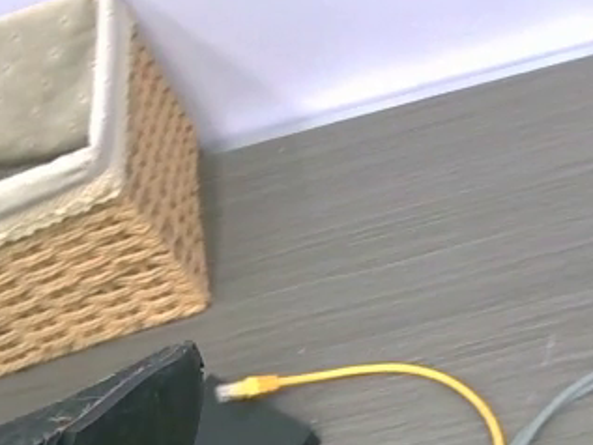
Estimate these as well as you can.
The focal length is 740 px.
[request] Say the depth of the spot at x=96, y=229. Round it.
[reply] 22 in
[request] Depth estimate for the spot at x=274, y=206, please. Round it.
[reply] 27 in
[request] How far from the spot at x=582, y=223 is the spot at x=96, y=229? Round it.
[reply] 15 in
[request] How far away from the viewer does the spot at x=6, y=144 sit? Round it.
[reply] 31 in
